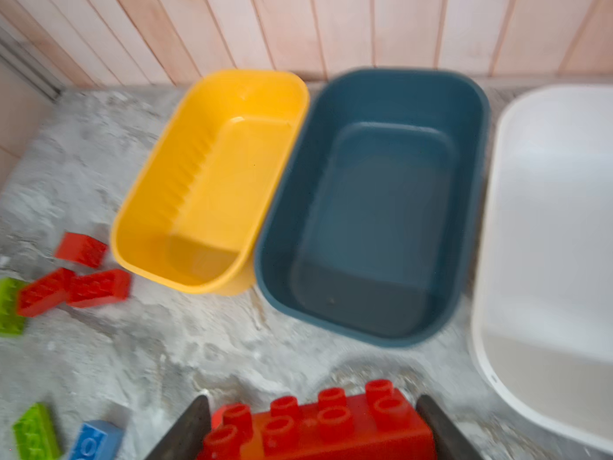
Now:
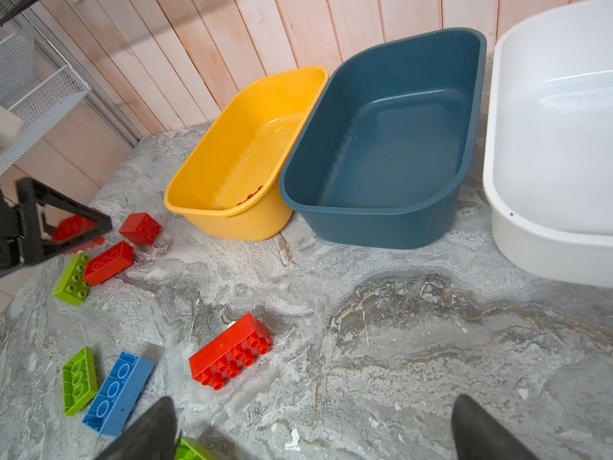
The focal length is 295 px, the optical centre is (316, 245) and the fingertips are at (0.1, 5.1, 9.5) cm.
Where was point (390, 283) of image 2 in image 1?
[365, 371]
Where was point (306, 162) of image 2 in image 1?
[283, 224]
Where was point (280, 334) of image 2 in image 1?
[256, 413]
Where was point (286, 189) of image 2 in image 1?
[263, 276]
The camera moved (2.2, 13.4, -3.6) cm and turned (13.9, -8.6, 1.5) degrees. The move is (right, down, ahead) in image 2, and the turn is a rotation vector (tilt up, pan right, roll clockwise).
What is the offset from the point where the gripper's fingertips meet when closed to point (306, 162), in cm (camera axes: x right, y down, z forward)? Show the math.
Match in image 1: (283, 224)
Lens distortion: small
Without the rotation = (283, 224) rotated by (-13.9, 8.6, -1.5) degrees = (328, 296)
Shift in y = 296 - 162 = 134 px
Pixels from centre = 296 - 245 = 51 px
Depth = (focal length × move down - pixels from centre × move ahead) / shift = (295 × 13.4 - 51 × (-3.6)) / 134 = (3953 - (-183.6)) / 134 = 4136.6 / 134 = 30.9 cm
Right of the camera ≈ -1.0 cm
Down from the camera ≈ -8.1 cm
From the fingertips = (right, down, depth) - fingertips = (-1.0, -8.1, 30.9) - (0.1, 5.1, 9.5) = (-1.1, -13.2, 21.4) cm
Between the fingers? no
